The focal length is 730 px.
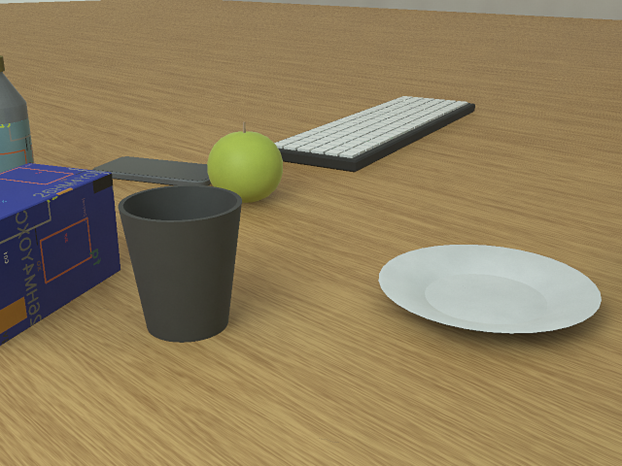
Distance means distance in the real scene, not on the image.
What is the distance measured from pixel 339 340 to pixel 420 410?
8.6 cm

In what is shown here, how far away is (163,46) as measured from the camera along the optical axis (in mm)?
2159

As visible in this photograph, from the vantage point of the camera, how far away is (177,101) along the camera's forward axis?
127.0cm

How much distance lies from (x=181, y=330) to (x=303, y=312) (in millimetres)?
88

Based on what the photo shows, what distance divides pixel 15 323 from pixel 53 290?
1.53 inches

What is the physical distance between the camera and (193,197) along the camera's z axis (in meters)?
0.485

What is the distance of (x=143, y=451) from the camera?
35.2cm

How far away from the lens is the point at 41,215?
1.536ft

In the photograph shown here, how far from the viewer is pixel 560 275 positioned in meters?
0.526

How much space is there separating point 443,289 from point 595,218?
241mm

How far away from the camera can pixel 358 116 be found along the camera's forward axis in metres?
1.055

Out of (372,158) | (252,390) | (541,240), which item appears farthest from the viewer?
(372,158)

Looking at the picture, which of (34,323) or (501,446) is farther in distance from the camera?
(34,323)

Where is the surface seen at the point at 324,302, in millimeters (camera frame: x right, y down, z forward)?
(9, 48, 510)

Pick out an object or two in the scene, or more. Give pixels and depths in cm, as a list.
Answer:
- keyboard (371, 133): 95.0 cm
- phone (156, 171): 80.4 cm

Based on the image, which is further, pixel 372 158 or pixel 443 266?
pixel 372 158

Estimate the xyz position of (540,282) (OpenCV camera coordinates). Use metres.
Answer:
(0.165, 0.035, 0.526)

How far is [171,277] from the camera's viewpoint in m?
0.432
